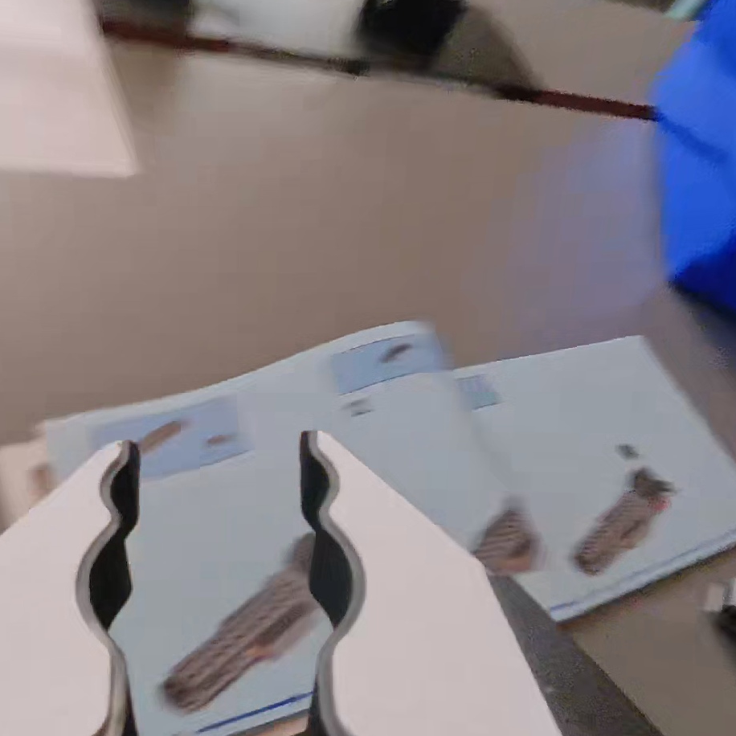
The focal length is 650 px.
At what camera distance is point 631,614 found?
0.977 ft

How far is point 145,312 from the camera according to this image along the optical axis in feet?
0.895

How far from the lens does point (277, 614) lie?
210 millimetres

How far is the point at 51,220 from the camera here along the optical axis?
0.279 meters

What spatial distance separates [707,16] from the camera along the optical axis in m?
0.640

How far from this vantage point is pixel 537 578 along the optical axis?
0.924ft

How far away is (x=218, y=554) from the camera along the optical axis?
0.706 feet

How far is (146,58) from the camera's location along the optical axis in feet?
1.250
